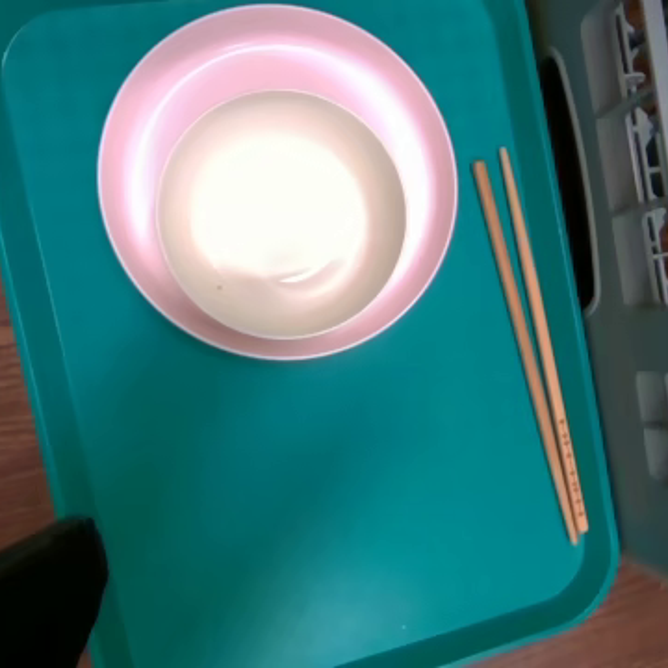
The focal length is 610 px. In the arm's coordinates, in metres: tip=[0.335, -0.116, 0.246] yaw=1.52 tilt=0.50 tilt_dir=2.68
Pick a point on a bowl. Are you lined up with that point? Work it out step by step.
Bowl: pixel (253, 49)
Where the gripper would land: (294, 394)
Offset right in the image ~ -0.026 m
Offset up in the image ~ 0.187 m
Image right, in the arm's axes = (cos(yaw), sin(yaw)) = (cos(1.52), sin(1.52)) = (0.051, 0.999)
Image up, in the arm's axes = (-sin(yaw), cos(yaw)) = (-0.999, 0.051)
Move = offset right * image right + offset up * image up = -0.026 * (0.051, 0.999) + 0.187 * (-0.999, 0.051) = (-0.188, -0.016) m
New position = tip + move = (0.335, -0.116) + (-0.188, -0.016) = (0.147, -0.132) m
Length of the move = sqrt((-0.188)**2 + (-0.016)**2) = 0.189 m
Lined up (within 0.02 m)? 0.189 >= 0.02, so no
